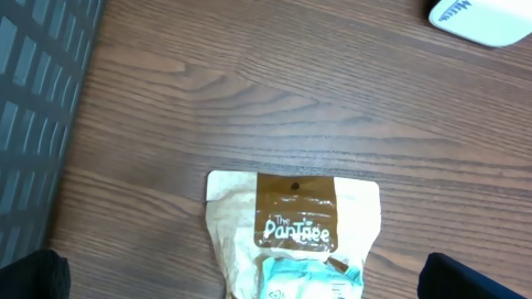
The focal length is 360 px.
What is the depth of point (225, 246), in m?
0.298
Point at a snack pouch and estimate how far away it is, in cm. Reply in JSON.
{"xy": [293, 225], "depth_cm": 29.6}
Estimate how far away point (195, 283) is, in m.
0.322
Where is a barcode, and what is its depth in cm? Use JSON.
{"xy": [337, 286], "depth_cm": 27.2}
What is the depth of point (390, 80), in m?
0.353
